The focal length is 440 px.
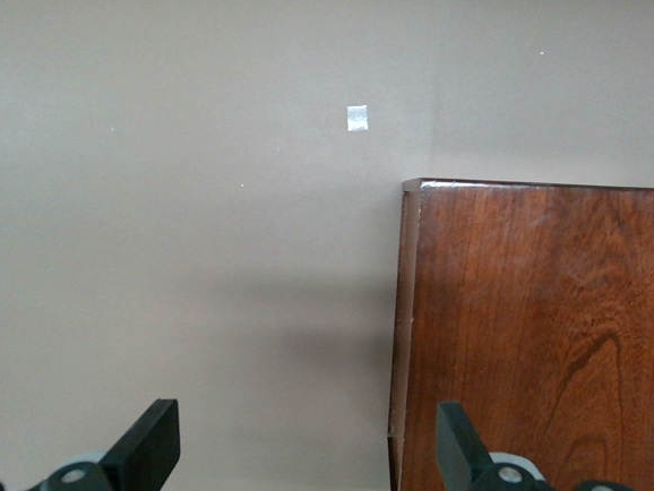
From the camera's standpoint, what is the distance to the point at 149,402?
607 mm

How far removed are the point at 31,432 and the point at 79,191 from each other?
0.356 meters

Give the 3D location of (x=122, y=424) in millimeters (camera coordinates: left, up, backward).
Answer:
(286, -252, -615)

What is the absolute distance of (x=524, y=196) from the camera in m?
0.331

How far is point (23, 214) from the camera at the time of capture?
1.933 ft

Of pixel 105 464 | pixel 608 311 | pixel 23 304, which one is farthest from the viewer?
pixel 23 304

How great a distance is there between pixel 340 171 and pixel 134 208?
27.2cm

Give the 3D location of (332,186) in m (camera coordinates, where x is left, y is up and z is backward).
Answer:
(-0.007, 0.074, -0.550)

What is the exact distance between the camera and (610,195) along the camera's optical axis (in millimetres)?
326

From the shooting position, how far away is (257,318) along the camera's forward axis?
22.78 inches

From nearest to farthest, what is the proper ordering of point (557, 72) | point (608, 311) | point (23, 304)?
point (608, 311)
point (557, 72)
point (23, 304)

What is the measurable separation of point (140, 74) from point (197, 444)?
1.629ft

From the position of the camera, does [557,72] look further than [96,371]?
No

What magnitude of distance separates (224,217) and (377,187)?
19.8 cm

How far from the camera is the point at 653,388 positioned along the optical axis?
34.1cm

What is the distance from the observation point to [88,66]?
556 millimetres

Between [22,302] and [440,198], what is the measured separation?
584mm

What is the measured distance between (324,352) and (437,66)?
15.12 inches

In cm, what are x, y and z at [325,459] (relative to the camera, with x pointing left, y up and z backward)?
(0.2, -29.4, -59.5)

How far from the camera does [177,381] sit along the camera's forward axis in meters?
0.600

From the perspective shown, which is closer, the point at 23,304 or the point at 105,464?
the point at 105,464

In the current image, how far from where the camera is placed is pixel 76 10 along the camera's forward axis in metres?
0.549

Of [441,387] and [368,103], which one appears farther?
[368,103]
